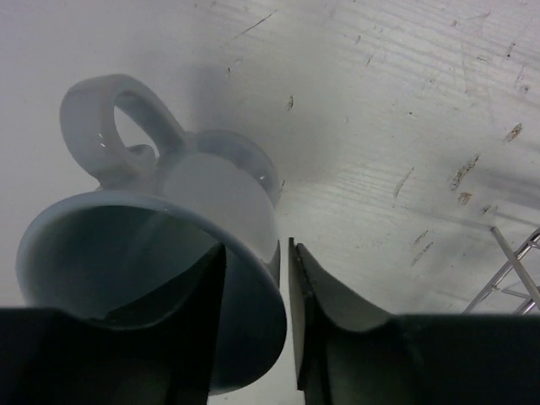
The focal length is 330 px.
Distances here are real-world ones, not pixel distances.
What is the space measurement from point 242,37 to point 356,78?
54 millimetres

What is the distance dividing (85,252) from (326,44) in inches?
5.06

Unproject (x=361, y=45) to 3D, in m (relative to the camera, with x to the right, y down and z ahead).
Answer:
(0.037, -0.069, 0.141)

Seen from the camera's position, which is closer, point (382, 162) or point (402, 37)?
point (402, 37)

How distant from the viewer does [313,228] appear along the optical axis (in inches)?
7.51

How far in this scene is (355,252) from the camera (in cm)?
19.5

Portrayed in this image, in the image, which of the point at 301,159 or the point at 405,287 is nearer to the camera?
the point at 301,159

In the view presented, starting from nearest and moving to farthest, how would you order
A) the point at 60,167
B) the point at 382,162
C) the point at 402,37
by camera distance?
1. the point at 402,37
2. the point at 382,162
3. the point at 60,167

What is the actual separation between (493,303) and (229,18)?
8.62 inches

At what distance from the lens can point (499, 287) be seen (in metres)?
0.195

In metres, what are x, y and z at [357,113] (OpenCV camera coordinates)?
(0.039, -0.043, 0.156)

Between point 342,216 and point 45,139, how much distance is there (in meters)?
0.172

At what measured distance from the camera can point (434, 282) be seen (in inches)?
7.84

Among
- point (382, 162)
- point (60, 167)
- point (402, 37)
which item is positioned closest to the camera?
point (402, 37)

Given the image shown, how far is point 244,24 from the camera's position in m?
0.142

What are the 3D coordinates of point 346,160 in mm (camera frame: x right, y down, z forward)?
(36, -23, 168)

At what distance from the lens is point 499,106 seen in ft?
0.481

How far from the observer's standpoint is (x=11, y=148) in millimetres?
188

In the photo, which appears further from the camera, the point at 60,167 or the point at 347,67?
the point at 60,167

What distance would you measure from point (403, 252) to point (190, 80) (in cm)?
14.9

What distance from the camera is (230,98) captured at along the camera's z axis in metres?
0.159

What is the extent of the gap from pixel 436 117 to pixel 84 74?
0.172 m

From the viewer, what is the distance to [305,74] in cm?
15.0
